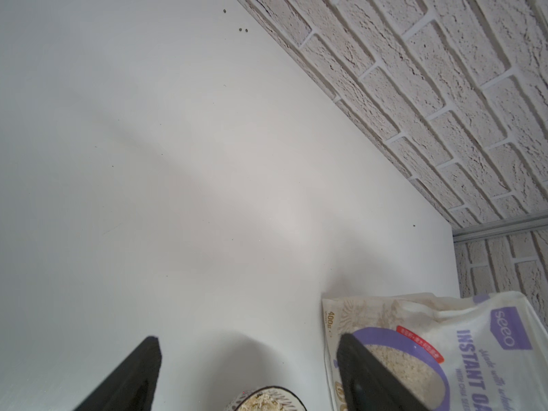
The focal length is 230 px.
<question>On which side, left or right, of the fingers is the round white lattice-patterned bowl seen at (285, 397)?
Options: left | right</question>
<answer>right</answer>
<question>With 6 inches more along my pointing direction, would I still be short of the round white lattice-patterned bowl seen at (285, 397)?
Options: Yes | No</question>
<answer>No</answer>
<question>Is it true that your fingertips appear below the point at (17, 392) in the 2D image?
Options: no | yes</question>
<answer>no</answer>
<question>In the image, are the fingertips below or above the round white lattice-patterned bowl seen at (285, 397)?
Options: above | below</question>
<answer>above</answer>
